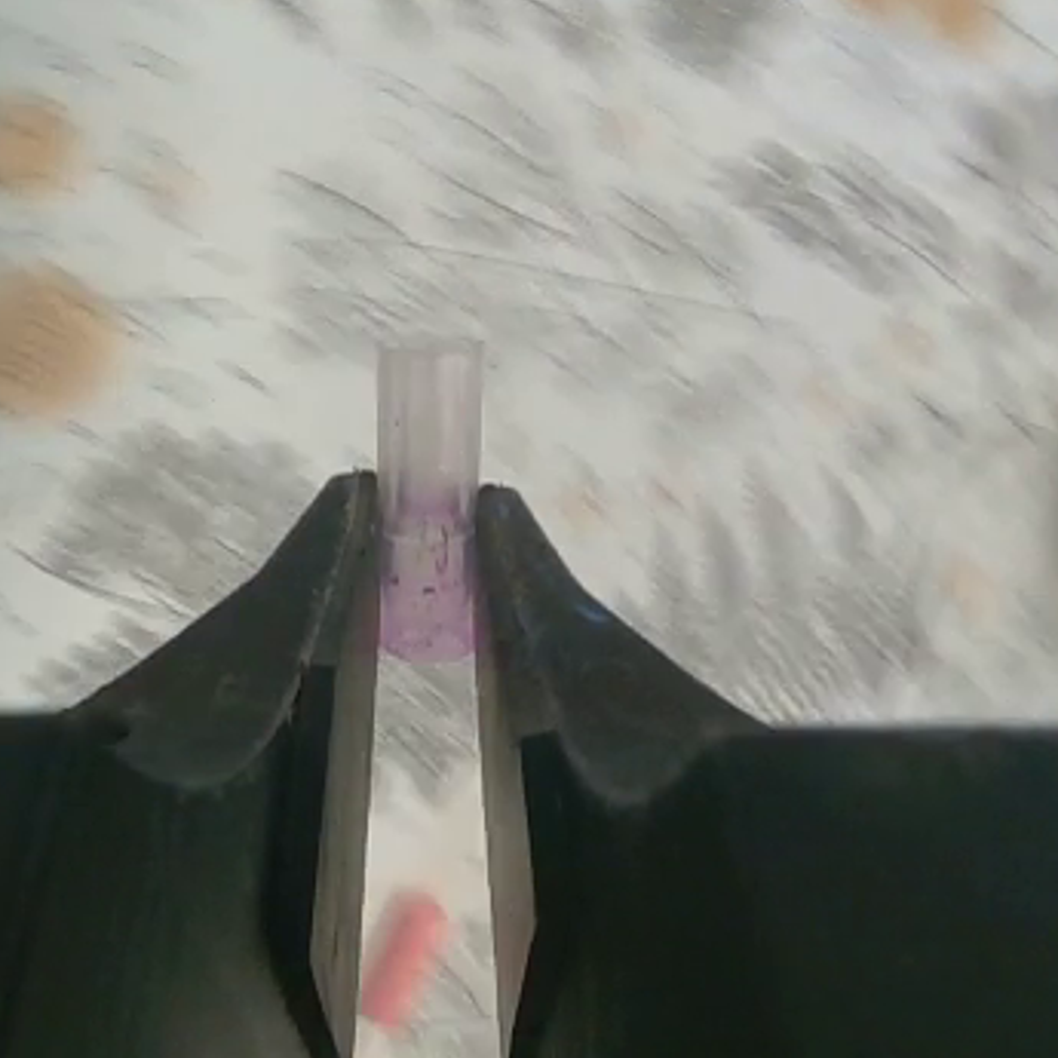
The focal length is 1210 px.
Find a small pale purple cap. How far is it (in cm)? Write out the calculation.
Position in the image: (430, 384)
Edge pixels: (429, 345), (429, 660)
Size in the image = 660 − 345 = 315 px
Physical size ≈ 3.8 cm
Depth = focal length × physical size / size in the image = 1210 × 3.8 / 315 = 14.6 cm
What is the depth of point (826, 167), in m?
0.34
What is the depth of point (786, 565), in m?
0.36
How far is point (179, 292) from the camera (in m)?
0.25
